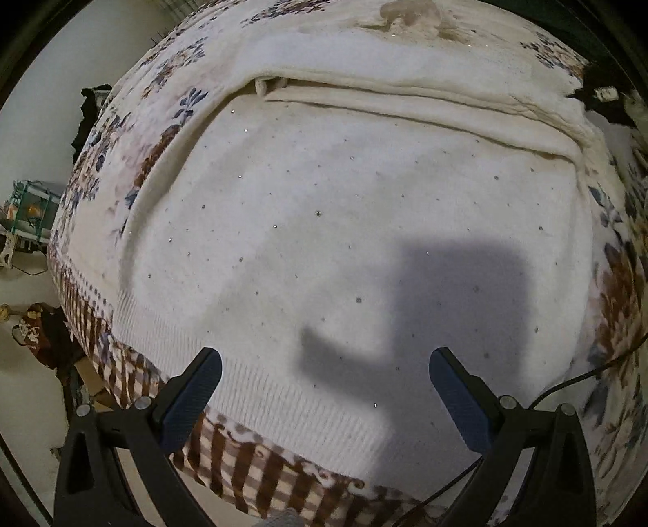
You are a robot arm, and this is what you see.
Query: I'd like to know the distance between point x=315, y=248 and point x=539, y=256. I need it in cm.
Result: 17.4
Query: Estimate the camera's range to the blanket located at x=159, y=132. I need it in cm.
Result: 29.6
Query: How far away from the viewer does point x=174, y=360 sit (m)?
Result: 0.190
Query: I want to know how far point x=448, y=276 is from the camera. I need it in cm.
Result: 15.5
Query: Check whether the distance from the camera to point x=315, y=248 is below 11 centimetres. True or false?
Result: False
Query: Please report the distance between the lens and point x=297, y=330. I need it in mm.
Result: 171
